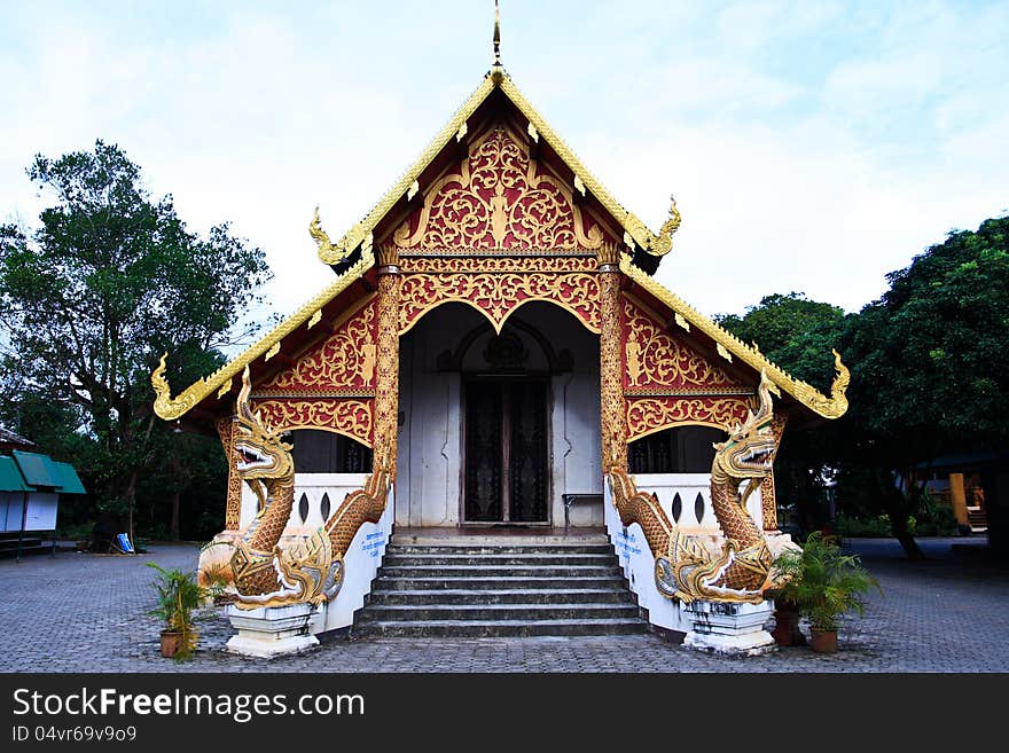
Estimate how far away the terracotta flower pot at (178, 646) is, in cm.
580.9
